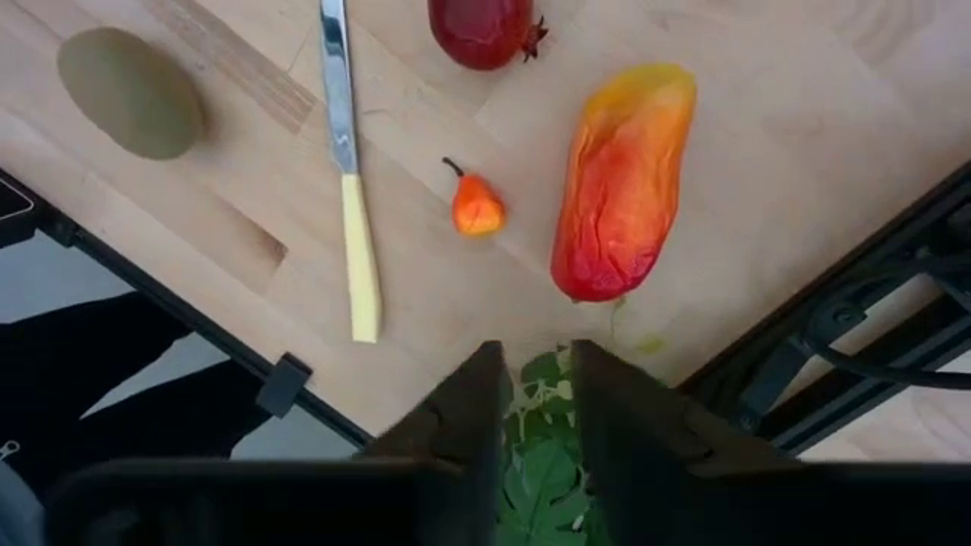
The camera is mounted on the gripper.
If the robot turned its wrist camera as little as possible so that the brown-green kiwi just slipped out of view, would it turn left or right?

right

To make the brown-green kiwi bump the long red-orange oval toy fruit at (618, 211) by a sideways shove, should the shove go leftward or rightward, as the camera sees it?

rightward

If a horizontal line sweeps up the photo from its bottom edge, which would it touch first, the brown-green kiwi or the long red-orange oval toy fruit at (618, 211)?

the long red-orange oval toy fruit

If the robot collected items in top-down order as shown in the photo, which of the brown-green kiwi or the long red-orange oval toy fruit at (618, 211) would be collected earlier?

the brown-green kiwi

